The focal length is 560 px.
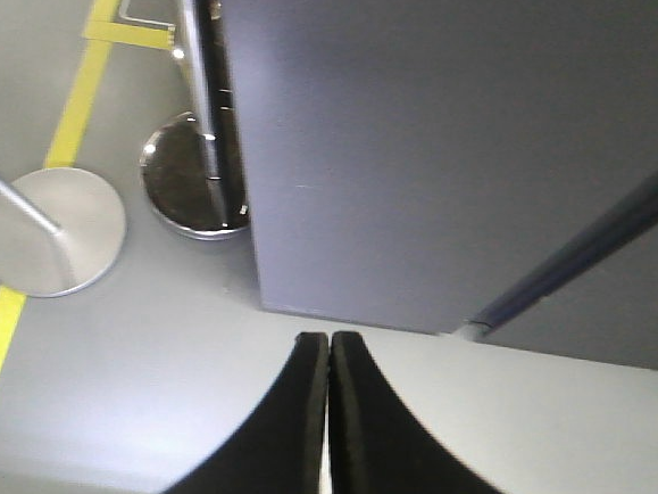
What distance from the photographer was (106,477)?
102.6 cm

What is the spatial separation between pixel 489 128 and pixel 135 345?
33.72 inches

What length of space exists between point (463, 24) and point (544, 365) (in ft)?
2.910

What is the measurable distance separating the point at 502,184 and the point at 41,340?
3.087 ft

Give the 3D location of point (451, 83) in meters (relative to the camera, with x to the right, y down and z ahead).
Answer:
(0.095, -0.125, 0.427)

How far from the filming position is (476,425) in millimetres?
1061

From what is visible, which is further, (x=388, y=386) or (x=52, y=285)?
(x=52, y=285)

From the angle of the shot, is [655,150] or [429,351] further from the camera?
[429,351]

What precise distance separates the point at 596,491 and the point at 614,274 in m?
0.537

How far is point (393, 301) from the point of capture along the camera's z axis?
940 millimetres

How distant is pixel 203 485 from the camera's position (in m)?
0.066

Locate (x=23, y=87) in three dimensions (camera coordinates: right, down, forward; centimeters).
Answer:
(-69.3, -36.4, 128.4)

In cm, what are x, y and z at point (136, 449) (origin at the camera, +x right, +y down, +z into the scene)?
(-34.6, 36.5, 103.8)

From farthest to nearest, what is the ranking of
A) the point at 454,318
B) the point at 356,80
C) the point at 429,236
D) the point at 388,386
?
the point at 454,318 > the point at 429,236 > the point at 356,80 > the point at 388,386

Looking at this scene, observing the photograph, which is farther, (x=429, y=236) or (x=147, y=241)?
(x=147, y=241)

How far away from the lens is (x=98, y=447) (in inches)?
41.00

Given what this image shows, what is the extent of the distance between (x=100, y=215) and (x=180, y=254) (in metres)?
0.173

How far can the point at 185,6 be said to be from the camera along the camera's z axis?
0.773 m

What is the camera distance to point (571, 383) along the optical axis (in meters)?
1.095

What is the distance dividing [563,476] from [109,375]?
0.858 m

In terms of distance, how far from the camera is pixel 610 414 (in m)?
1.073

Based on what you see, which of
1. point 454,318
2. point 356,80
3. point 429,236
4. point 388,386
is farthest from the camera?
point 454,318

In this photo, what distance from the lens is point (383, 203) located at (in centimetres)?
62.0
